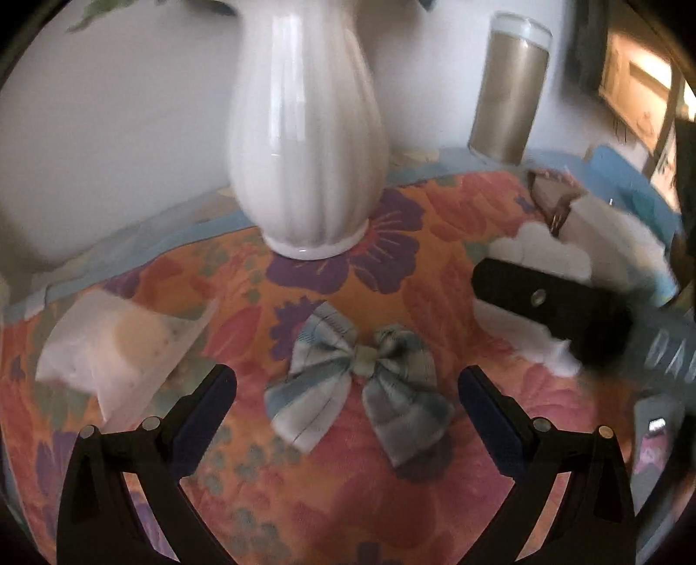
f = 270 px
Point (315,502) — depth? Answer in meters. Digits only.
0.087
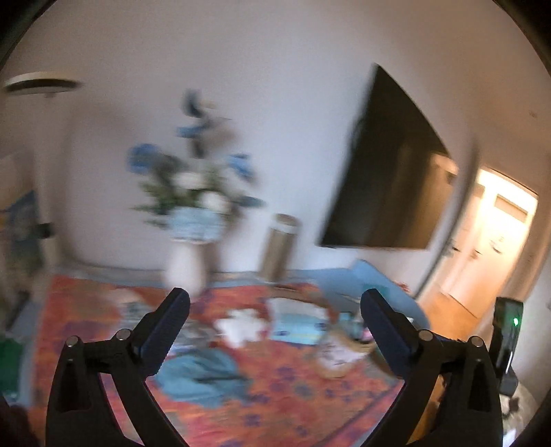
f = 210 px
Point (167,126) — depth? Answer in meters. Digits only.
0.362
